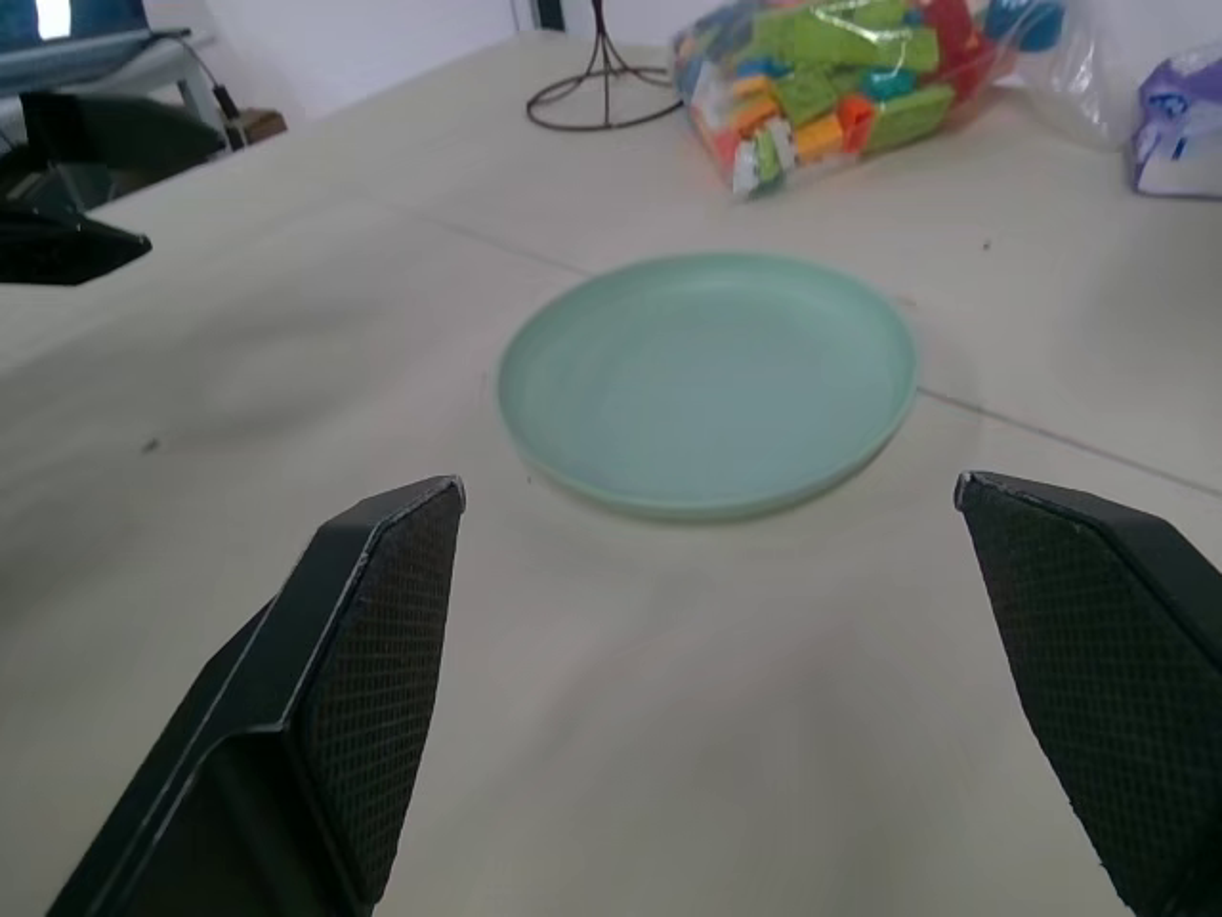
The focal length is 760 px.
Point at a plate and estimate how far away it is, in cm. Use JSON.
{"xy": [707, 379], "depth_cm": 37.3}
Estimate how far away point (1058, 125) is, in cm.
50.1
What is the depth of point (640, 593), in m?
0.279
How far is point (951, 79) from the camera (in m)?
0.516
